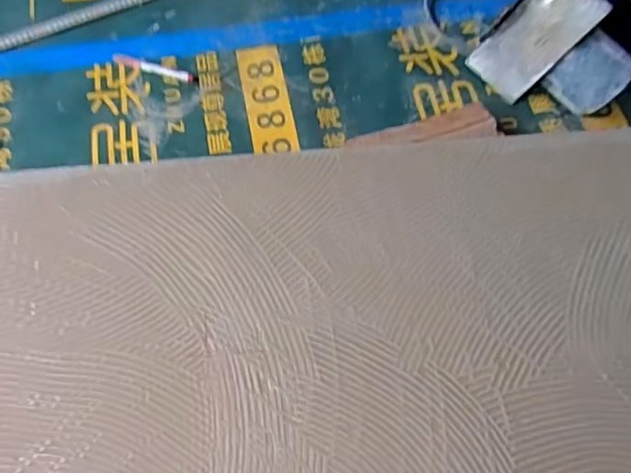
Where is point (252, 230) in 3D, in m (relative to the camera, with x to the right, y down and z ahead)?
(-0.082, -0.009, 0.698)

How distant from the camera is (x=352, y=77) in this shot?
0.861 meters

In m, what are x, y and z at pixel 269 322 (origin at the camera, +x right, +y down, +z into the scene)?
(-0.057, 0.101, 0.664)

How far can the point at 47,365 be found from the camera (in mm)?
601

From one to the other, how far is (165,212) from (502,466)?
0.470 m

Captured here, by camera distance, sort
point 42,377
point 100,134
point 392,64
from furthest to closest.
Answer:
point 392,64 > point 100,134 > point 42,377

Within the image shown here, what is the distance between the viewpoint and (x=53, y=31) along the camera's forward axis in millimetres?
842

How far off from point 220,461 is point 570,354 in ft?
1.333

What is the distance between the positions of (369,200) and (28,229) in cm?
43.2

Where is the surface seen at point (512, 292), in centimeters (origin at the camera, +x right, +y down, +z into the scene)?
(22.4, 6.3, 70.3)

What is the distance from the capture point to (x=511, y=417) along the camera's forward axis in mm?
655

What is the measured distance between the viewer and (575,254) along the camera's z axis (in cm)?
72.6

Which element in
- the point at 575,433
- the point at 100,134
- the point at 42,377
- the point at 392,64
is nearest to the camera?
the point at 42,377

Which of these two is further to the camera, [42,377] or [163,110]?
[163,110]

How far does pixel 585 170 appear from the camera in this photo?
0.766m

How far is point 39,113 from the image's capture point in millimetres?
779

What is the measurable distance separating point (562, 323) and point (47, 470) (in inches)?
23.26

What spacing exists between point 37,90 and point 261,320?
0.500 m

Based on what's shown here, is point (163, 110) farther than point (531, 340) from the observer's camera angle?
Yes

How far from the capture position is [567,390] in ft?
2.206

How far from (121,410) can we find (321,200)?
13.59 inches

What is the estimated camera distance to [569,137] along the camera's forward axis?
794mm

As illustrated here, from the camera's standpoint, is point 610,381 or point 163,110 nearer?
point 610,381
